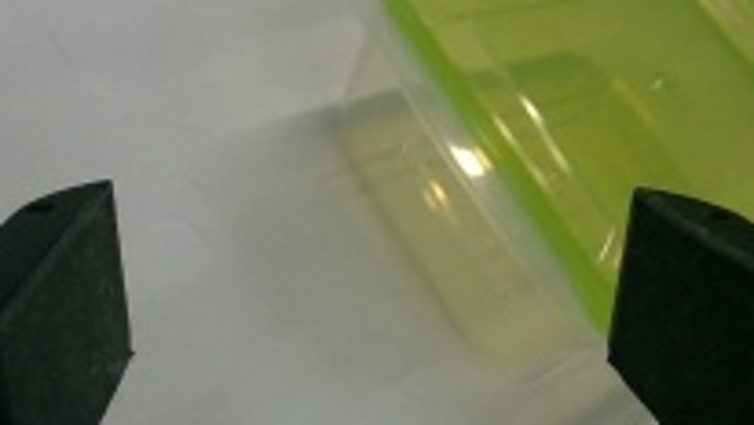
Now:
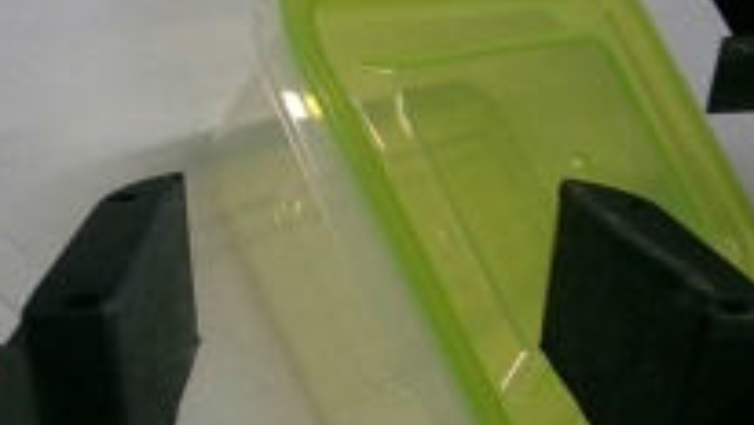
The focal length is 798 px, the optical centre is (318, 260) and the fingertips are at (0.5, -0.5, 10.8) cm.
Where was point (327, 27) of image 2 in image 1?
out of view
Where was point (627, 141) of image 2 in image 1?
[722, 77]
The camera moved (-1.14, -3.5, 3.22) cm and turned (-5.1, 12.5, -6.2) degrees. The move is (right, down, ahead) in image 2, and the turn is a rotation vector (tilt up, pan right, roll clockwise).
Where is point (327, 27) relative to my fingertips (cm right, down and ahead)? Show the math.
Same point in image 1: out of view, so can't triangulate
Depth ≈ 14.8 cm
Right of the camera = (x - centre x) * depth / focal length = (327 - 318) * 14.8 / 798 = 0.2 cm
Down from the camera = (y - centre y) * depth / focal length = (27 - 260) * 14.8 / 798 = -4.3 cm
From the fingertips = (right, down, depth) - fingertips = (0.2, -4.3, 14.8) - (0.5, -0.5, 10.8) = (-0.3, -3.8, 4.0) cm
Between the fingers? no
